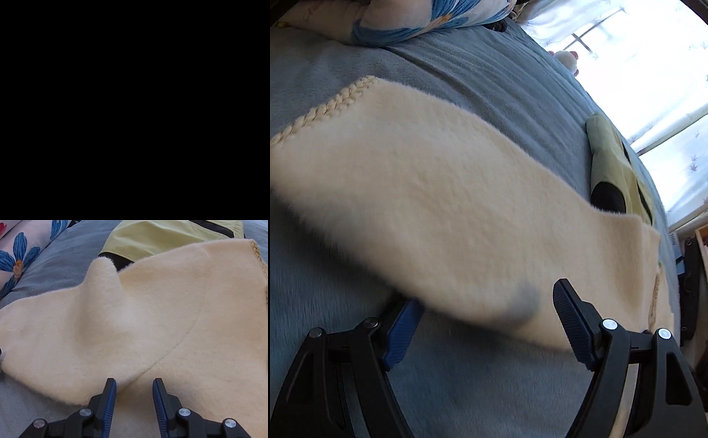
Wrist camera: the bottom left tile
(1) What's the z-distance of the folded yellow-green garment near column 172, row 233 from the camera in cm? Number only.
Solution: 23
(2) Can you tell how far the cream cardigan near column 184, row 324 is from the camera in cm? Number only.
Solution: 15
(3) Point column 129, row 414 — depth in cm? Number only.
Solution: 12
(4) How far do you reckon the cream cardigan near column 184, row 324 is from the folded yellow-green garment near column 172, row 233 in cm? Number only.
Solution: 18
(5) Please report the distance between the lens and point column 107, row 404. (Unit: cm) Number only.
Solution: 8
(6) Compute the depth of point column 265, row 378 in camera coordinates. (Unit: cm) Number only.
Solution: 10
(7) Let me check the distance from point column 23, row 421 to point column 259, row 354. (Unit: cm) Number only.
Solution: 28
